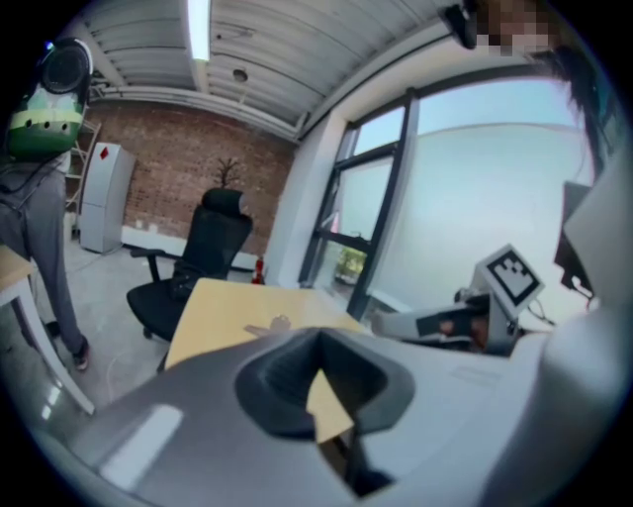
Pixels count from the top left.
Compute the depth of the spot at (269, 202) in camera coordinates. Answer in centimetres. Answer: about 252 centimetres
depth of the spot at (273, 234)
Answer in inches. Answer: about 97 inches
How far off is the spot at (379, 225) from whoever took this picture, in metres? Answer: about 0.97 metres
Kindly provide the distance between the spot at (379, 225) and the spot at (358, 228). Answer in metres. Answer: about 0.40 metres
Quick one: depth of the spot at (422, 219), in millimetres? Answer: about 825 millimetres
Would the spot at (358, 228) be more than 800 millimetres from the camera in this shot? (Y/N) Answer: Y
